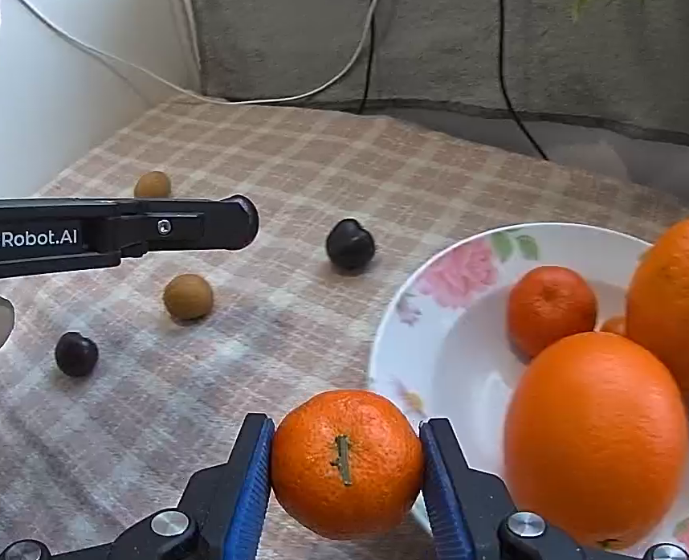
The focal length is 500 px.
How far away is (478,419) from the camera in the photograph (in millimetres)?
193

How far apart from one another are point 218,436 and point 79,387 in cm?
9.2

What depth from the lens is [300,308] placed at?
259mm

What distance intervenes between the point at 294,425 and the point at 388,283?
166 millimetres

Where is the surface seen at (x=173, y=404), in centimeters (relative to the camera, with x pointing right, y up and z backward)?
(-8.1, -5.8, -21.9)

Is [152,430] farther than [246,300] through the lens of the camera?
No

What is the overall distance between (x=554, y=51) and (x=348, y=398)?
1.020 feet

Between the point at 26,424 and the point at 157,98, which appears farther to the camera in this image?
the point at 157,98

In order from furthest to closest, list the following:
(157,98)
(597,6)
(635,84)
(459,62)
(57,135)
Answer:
(157,98)
(57,135)
(459,62)
(635,84)
(597,6)

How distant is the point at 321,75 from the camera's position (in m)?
0.436

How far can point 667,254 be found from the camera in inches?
5.84

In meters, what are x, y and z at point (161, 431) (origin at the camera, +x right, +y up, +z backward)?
(-0.084, -0.069, -0.208)

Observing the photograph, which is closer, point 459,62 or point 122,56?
point 459,62

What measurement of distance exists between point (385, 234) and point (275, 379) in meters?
0.116

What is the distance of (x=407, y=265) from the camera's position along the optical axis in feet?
0.899

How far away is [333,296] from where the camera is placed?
10.38 inches

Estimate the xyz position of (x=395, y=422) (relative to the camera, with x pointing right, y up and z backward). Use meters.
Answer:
(0.011, -0.032, -0.108)

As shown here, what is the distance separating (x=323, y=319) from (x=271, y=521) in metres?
0.109

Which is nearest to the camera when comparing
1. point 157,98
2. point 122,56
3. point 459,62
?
point 459,62

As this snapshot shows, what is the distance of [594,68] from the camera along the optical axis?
0.297 m

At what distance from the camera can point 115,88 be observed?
0.443m

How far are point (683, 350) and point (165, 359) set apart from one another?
233mm

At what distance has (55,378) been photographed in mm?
238
